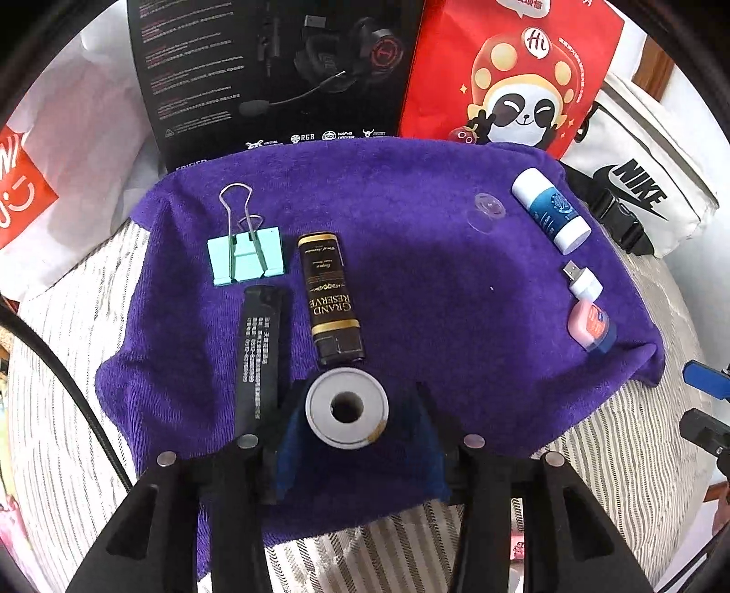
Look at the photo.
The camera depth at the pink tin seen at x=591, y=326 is 14 centimeters.
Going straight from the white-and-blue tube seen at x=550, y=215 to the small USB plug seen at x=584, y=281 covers 6 centimeters.
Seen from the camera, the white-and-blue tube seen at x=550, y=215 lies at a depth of 18 centimeters.
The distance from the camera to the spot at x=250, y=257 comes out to 14 centimeters.
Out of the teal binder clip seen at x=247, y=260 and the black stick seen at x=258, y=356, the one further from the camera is the teal binder clip.
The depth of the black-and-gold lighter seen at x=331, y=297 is 14 centimeters.
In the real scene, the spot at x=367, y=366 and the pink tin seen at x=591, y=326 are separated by 15 centimeters, point to point.
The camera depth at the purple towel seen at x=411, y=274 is 16 centimeters.
